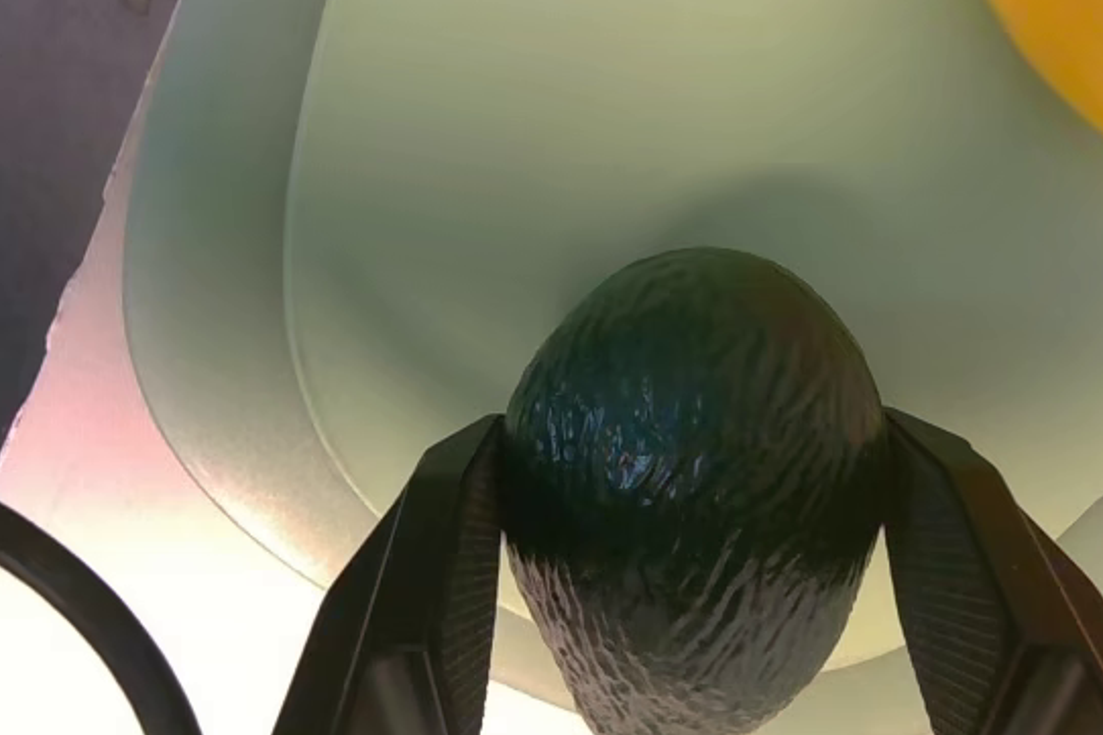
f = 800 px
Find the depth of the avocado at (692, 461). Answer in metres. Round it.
0.10 m
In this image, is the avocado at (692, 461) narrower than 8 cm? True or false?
True
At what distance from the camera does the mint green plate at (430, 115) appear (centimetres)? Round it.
14 cm
